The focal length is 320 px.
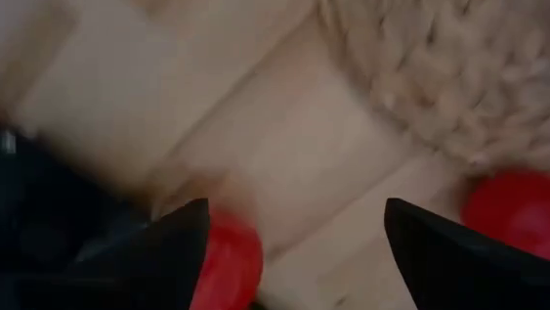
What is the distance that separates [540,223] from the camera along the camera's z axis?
21.9 cm

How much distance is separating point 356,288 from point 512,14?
0.280 m

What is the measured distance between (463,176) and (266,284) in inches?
8.42

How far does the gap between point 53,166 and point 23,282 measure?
0.222 m

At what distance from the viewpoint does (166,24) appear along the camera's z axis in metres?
0.201

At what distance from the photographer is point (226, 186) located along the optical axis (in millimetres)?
263

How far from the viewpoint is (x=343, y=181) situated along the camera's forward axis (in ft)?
0.889

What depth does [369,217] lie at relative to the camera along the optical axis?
0.293 meters

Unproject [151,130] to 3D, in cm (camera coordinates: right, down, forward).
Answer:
(-9.1, -1.8, 23.4)

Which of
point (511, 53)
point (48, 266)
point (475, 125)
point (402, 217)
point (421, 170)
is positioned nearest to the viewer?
point (402, 217)

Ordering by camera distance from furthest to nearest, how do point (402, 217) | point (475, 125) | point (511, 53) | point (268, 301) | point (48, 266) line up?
point (268, 301) > point (475, 125) > point (511, 53) > point (48, 266) > point (402, 217)

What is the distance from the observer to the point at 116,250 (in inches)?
2.58

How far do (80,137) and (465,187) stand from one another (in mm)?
324

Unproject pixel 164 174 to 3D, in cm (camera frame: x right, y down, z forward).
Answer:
(-8.8, 1.6, 25.2)

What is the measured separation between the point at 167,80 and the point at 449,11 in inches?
7.51

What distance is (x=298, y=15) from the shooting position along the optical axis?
205mm

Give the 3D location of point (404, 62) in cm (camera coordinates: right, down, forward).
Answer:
(8.9, -6.3, 21.6)

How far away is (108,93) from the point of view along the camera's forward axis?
218 mm

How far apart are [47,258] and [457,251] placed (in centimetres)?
22.4

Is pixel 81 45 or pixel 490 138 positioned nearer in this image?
pixel 81 45

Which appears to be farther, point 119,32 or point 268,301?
point 268,301

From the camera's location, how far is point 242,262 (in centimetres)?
22.6

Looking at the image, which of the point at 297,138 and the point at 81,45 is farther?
the point at 297,138
